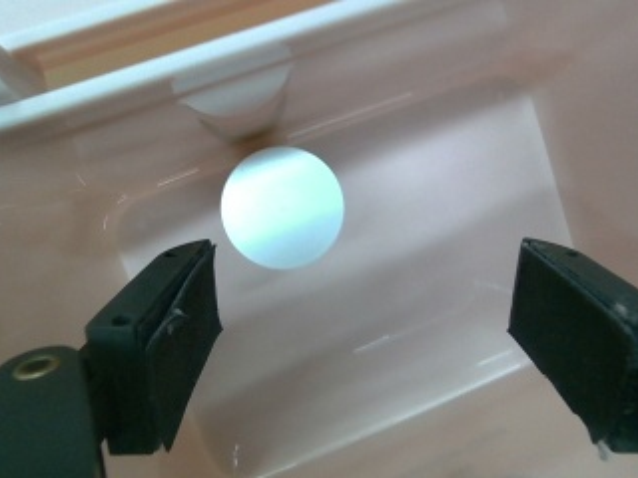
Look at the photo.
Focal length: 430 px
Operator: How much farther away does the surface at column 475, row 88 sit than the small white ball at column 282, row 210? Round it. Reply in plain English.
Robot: It's 6 cm farther away.
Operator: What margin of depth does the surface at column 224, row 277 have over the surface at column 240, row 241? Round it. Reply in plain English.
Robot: It's 6 cm farther away.
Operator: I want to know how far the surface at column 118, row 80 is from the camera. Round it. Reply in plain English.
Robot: Roughly 6 cm.
